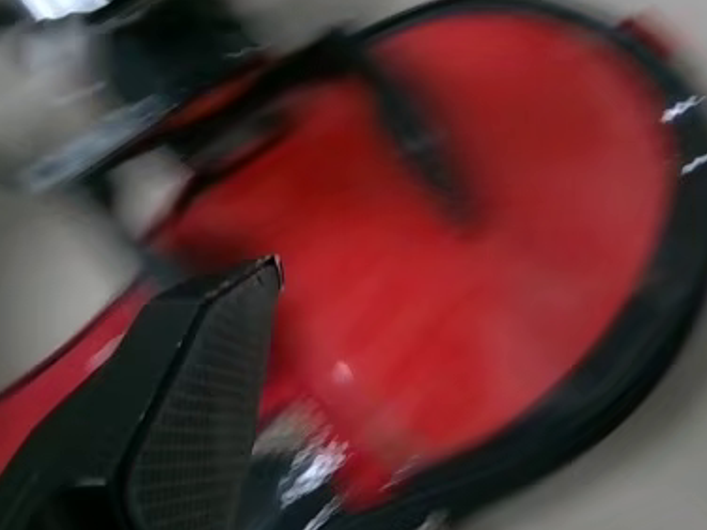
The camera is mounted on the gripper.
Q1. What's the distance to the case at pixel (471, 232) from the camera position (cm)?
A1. approx. 22.8 cm

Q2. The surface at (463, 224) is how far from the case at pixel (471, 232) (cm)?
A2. approx. 0.4 cm

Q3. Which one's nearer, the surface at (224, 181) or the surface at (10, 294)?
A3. the surface at (224, 181)

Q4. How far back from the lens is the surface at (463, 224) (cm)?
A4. approx. 23.0 cm

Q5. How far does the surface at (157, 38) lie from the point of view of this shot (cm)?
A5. approx. 21.2 cm

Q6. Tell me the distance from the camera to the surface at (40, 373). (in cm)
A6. approx. 28.8 cm

